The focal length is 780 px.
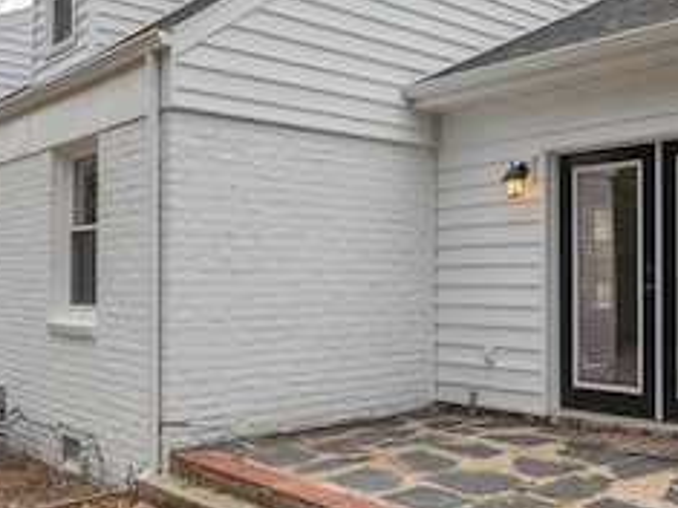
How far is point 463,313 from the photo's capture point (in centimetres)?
704

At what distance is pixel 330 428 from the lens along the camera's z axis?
6.48m

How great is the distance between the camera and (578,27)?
23.9 feet

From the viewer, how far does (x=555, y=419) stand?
6.19m

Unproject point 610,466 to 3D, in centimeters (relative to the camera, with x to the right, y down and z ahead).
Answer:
(177, 137, 479)

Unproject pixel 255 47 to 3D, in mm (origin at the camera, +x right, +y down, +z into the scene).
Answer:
(-577, -1584, 6245)

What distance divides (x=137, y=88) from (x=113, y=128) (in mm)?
512

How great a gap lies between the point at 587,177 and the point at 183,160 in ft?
10.2

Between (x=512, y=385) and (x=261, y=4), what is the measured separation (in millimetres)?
3709

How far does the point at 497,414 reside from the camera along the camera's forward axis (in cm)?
668

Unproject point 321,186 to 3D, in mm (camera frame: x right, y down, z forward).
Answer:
(-80, -554, 6580)

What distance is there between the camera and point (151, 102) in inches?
234

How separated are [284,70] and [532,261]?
99.6 inches

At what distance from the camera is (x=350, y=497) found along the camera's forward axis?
14.7 feet

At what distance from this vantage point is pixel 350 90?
678 cm

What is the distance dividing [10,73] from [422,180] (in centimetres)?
849

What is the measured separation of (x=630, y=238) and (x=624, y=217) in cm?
17

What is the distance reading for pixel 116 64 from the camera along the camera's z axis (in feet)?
20.8
